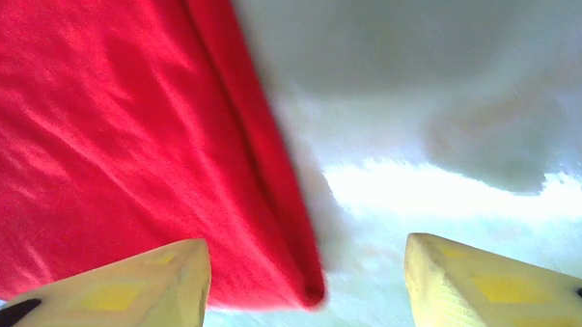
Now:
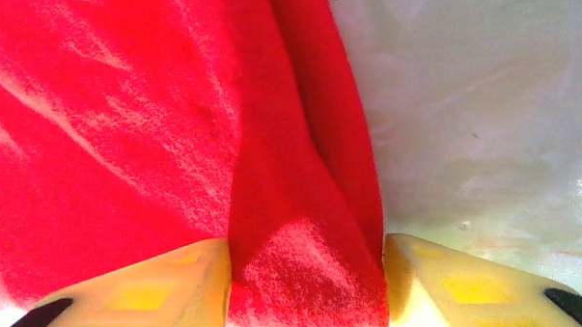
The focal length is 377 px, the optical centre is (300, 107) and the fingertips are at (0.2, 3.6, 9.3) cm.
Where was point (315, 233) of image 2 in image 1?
[257, 242]
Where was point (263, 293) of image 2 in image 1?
[238, 284]
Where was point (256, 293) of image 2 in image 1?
[233, 284]
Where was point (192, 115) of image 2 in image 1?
[186, 167]
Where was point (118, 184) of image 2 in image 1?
[139, 209]
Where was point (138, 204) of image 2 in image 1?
[153, 224]
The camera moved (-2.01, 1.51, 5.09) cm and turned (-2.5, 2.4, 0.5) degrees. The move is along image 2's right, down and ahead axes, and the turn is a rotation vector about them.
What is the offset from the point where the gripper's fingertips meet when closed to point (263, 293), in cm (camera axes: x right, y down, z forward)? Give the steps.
Match in image 1: (238, 284)
Lens distortion: small
With the camera's turn undone = (238, 284) rotated by (2.5, -2.4, -0.5) degrees = (224, 266)
Parallax in x = 224 - 263 = -39 px
Pixels from centre = 224 - 300 = -76 px
Depth = (focal length · move right - pixels from centre · move ahead) / parallax = (377 · (-2.01) - (-76) · 5.09) / (-39) = (-757.77 - (-386.84)) / (-39) = -370.93 / (-39) = 9.5 cm
Right of the camera = (x - centre x) · depth / focal length = (263 - 300) · 9.5 / 377 = -0.9 cm
Down from the camera = (y - centre y) · depth / focal length = (293 - 107) · 9.5 / 377 = 4.7 cm
Offset = (right, down, depth) - fingertips = (-0.9, 4.7, 9.5) - (0.2, 3.6, 9.3) = (-1.1, 1.1, 0.2) cm
Between the fingers? maybe
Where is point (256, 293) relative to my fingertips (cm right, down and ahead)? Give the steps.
Match in image 1: (233, 284)
Lens distortion: small
With the camera's turn undone = (233, 284) rotated by (2.5, -2.4, -0.5) degrees = (220, 266)
Parallax in x = 220 - 256 = -36 px
Pixels from centre = 220 - 300 = -80 px
Depth = (focal length · move right - pixels from centre · move ahead) / parallax = (377 · (-2.01) - (-80) · 5.09) / (-36) = (-757.77 - (-407.2)) / (-36) = -350.57 / (-36) = 9.7 cm
Right of the camera = (x - centre x) · depth / focal length = (256 - 300) · 9.7 / 377 = -1.1 cm
Down from the camera = (y - centre y) · depth / focal length = (293 - 107) · 9.7 / 377 = 4.8 cm
Offset = (right, down, depth) - fingertips = (-1.1, 4.8, 9.7) - (0.2, 3.6, 9.3) = (-1.3, 1.2, 0.4) cm
Between the fingers? maybe
